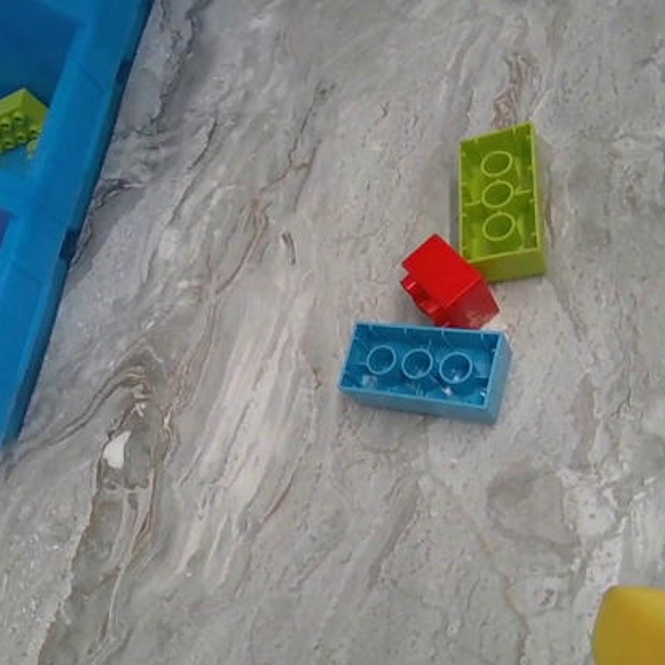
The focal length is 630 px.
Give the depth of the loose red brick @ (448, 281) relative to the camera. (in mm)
251 mm

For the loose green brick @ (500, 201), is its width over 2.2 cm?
Yes

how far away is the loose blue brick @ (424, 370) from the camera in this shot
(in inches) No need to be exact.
10 in

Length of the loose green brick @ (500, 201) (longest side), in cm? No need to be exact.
7 cm

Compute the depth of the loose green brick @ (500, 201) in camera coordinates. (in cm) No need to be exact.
27 cm

